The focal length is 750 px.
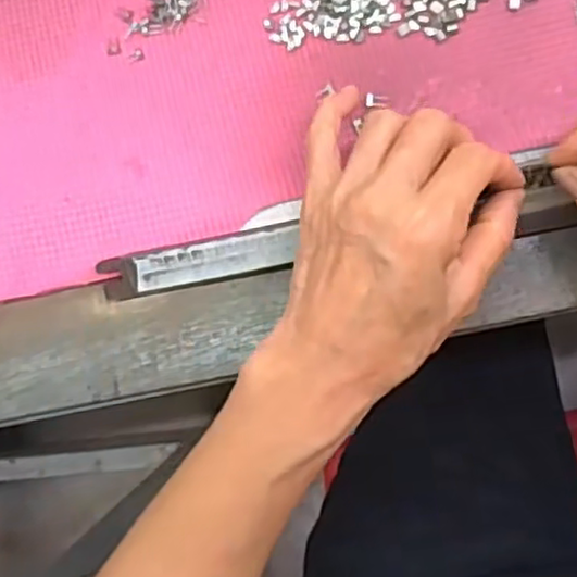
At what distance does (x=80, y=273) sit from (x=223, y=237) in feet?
0.25

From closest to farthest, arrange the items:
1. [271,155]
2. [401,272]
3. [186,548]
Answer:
[401,272], [186,548], [271,155]

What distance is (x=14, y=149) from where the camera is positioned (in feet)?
1.29

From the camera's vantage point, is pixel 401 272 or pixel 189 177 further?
pixel 189 177

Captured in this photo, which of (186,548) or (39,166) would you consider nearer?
(186,548)

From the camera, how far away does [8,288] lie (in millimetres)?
388

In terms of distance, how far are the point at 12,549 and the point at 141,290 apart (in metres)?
0.88

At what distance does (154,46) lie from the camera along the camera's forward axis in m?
0.39

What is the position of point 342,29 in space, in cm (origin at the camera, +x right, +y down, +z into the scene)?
(2.8, -13.3, 36.8)

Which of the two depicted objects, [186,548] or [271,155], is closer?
[186,548]

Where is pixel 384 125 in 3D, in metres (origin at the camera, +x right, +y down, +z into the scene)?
(0.042, -0.071, 0.315)

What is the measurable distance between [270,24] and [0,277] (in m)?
0.19

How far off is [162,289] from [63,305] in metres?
0.06

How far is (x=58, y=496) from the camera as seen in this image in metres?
1.15

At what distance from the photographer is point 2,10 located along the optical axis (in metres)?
0.40

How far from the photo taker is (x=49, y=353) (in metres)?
0.40

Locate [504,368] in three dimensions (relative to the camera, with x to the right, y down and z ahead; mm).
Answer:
(178, 63, 611)

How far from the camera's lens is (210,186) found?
37.7cm

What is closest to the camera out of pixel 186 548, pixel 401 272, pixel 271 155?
pixel 401 272

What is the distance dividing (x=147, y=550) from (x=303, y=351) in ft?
0.34

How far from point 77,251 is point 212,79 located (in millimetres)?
110

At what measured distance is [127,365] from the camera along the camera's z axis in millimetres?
388

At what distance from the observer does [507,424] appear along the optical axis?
592 millimetres
